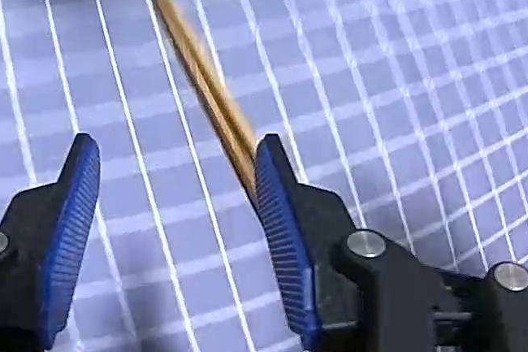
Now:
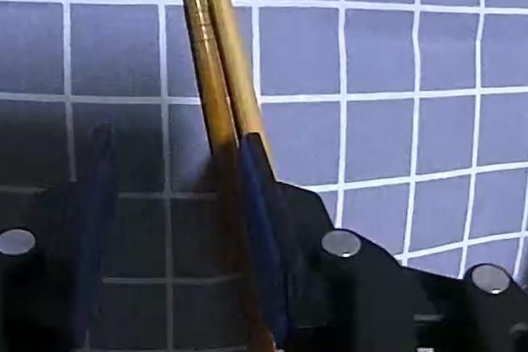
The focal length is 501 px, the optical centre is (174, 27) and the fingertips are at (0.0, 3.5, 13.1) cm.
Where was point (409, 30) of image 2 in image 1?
[306, 60]
